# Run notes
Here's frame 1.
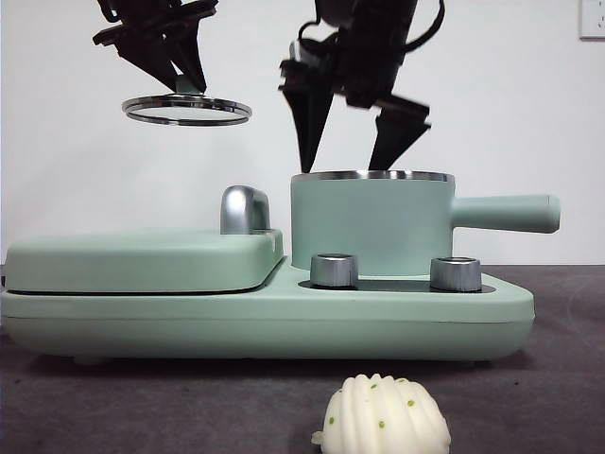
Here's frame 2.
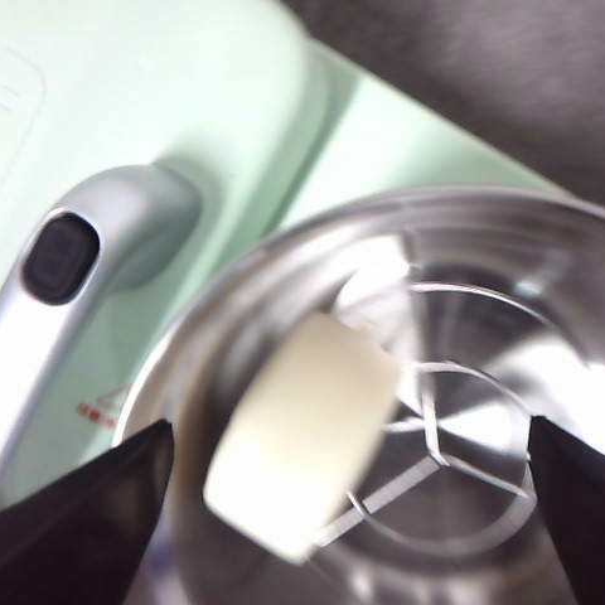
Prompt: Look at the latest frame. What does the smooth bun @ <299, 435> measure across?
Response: The smooth bun @ <299, 435>: about 3.4 cm.

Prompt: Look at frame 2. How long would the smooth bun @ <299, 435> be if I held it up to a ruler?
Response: 5.9 cm end to end.

